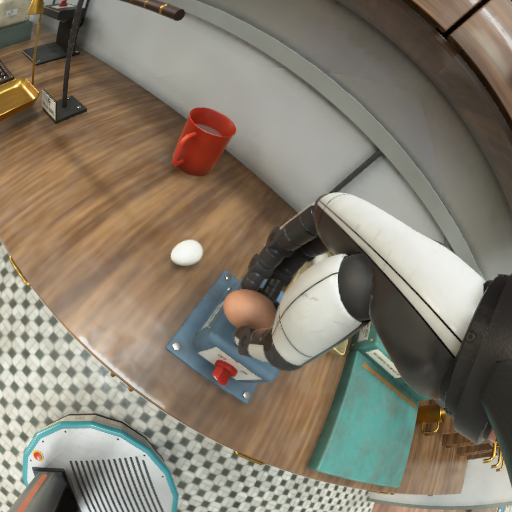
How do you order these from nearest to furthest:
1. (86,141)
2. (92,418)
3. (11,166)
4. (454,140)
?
(11,166) → (454,140) → (86,141) → (92,418)

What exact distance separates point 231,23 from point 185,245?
54.1cm

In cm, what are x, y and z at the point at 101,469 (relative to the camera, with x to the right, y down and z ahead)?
(-55.6, 76.9, 48.5)

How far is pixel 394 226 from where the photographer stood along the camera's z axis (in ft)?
0.310

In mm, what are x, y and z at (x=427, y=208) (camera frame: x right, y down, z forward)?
(419, -116, 475)

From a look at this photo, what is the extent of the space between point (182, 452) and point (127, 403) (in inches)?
14.32

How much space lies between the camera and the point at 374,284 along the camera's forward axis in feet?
0.288

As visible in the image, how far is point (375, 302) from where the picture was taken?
8.6 centimetres

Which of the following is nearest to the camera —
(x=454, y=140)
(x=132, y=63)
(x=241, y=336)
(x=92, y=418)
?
(x=241, y=336)

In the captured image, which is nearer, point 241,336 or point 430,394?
point 430,394

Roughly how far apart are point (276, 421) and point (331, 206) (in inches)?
16.11

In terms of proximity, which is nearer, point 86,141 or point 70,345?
point 86,141

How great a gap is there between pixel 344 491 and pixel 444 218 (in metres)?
1.960

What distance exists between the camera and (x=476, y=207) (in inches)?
16.28

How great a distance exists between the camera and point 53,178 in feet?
1.124

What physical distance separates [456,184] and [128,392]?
56.24 inches

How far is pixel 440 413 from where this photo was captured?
0.497 meters

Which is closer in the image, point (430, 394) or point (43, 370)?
point (430, 394)

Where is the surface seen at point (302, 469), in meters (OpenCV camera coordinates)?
(0.093, 0.425, 0.338)

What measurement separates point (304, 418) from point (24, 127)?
36.53 inches

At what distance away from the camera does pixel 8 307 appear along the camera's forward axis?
2.300 feet

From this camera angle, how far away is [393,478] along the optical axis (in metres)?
0.375

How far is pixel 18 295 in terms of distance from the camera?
2.485 ft
